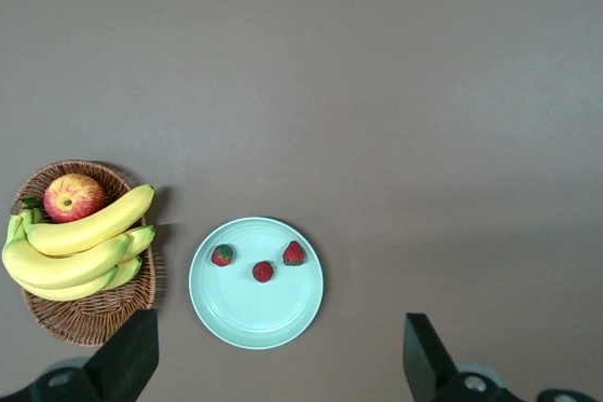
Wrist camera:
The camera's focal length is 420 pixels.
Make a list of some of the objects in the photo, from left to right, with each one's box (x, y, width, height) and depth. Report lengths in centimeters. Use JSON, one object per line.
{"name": "yellow banana", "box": [2, 225, 129, 64], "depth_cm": 54.5}
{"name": "brown wicker basket", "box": [12, 160, 144, 187], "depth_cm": 63.9}
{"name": "yellow banana", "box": [13, 266, 106, 35], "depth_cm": 56.3}
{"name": "yellow banana", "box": [24, 184, 130, 71], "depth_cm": 55.1}
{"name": "red apple", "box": [43, 174, 63, 49], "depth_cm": 57.0}
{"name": "yellow banana", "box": [100, 257, 42, 34], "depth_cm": 59.6}
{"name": "yellow banana", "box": [123, 225, 32, 36], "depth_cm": 58.2}
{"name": "turquoise plate", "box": [189, 217, 135, 132], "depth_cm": 63.9}
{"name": "red strawberry", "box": [211, 245, 23, 22], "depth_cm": 61.4}
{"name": "red strawberry", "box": [252, 261, 22, 22], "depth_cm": 61.4}
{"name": "red strawberry", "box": [283, 240, 22, 26], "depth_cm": 61.0}

